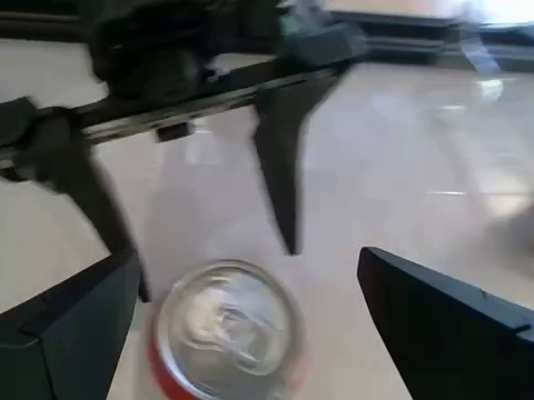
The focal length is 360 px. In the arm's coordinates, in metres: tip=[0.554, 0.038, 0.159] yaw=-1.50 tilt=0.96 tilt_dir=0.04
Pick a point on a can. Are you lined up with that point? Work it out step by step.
Can: at (226, 346)
Spot straight below the gripper: (225, 363)
Error right in the image: about 0.001 m
Error up in the image: about 0.011 m
Image right, in the arm's axes = (cos(yaw), sin(yaw)) = (cos(-1.50), sin(-1.50)) = (0.071, -0.997)
Image up, in the arm's axes = (-sin(yaw), cos(yaw)) = (0.997, 0.071)
Move = error right * image right + error up * image up = 0.001 * (0.071, -0.997) + 0.011 * (0.997, 0.071) = (0.011, 0.000) m
Target = tip + move = (0.554, 0.038) + (0.011, 0.000) = (0.565, 0.038) m
Distance to move = sqrt(0.011^2 + 0.000^2) = 0.011 m
Lined up (within 0.02 m)? 0.011 < 0.02, so yes
